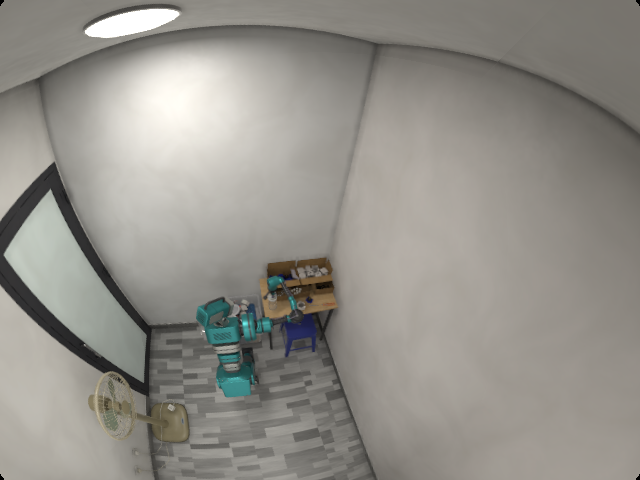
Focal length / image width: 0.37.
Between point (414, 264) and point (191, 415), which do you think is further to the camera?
point (191, 415)

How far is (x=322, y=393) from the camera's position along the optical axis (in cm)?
199.5

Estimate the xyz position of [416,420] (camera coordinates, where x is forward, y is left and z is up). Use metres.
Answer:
(0.948, -0.516, -0.964)

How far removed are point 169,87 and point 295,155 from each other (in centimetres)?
82.2

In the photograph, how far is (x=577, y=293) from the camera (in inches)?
12.89

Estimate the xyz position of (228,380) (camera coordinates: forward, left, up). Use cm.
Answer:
(132.2, 61.0, -93.6)

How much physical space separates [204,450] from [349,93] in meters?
2.953

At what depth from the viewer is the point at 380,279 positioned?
1290 mm

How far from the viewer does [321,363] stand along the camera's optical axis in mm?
2235

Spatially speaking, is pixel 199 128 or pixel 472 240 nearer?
pixel 472 240

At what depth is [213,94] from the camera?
96.0cm

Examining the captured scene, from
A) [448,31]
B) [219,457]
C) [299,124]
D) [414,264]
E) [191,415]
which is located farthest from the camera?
[191,415]

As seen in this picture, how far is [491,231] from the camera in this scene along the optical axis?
23.82 inches

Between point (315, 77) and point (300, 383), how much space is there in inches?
97.24

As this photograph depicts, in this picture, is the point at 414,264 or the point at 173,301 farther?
the point at 173,301

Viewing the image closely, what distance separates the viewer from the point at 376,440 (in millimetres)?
1367

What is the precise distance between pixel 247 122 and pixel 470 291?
1282 millimetres

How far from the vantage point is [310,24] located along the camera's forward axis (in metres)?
0.725

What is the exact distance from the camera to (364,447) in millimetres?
1552

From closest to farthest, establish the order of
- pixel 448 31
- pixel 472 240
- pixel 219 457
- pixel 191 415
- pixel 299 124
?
pixel 448 31
pixel 472 240
pixel 299 124
pixel 219 457
pixel 191 415

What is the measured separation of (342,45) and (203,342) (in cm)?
277.9

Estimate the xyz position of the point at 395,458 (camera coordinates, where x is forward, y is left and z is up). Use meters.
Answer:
(1.097, -0.520, -1.506)

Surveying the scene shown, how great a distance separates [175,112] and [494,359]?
1729 millimetres
